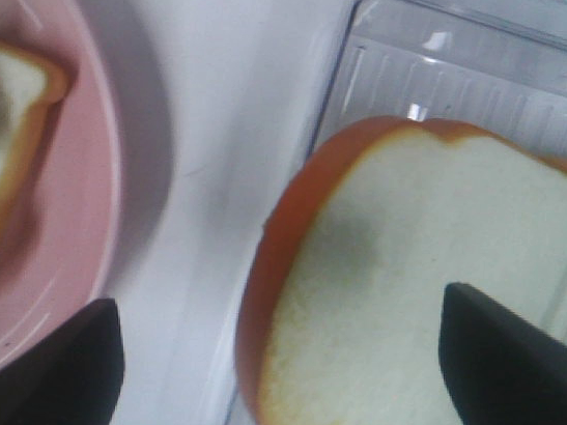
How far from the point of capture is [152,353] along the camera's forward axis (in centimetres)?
20.8

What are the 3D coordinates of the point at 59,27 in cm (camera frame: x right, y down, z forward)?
(-7.1, -5.8, 16.1)

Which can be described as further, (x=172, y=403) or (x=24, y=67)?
(x=172, y=403)

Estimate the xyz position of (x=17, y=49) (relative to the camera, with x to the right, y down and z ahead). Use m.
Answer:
(-0.086, -0.052, 0.164)

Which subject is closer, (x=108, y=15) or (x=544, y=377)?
(x=544, y=377)

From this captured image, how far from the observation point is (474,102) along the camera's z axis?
19.7 centimetres

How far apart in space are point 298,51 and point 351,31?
2.0 centimetres

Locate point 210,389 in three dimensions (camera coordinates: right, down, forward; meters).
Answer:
(-0.030, 0.072, 0.214)

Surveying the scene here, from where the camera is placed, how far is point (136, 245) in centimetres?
19.8

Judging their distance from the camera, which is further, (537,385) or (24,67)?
(24,67)

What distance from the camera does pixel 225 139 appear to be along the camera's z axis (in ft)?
0.626

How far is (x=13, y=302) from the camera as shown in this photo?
0.191 metres

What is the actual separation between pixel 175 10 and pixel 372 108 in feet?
0.260

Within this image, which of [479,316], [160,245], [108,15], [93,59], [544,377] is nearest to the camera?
[544,377]

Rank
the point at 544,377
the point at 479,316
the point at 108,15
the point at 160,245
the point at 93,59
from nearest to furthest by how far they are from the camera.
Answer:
the point at 544,377, the point at 479,316, the point at 93,59, the point at 108,15, the point at 160,245

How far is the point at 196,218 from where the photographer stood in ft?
0.647

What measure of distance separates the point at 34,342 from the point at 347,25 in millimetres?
160

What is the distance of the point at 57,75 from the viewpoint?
0.165 metres

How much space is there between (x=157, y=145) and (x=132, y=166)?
1.2 centimetres

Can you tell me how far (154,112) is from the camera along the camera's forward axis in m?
0.186

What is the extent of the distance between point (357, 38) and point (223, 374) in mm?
141

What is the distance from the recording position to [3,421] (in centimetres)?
7.1
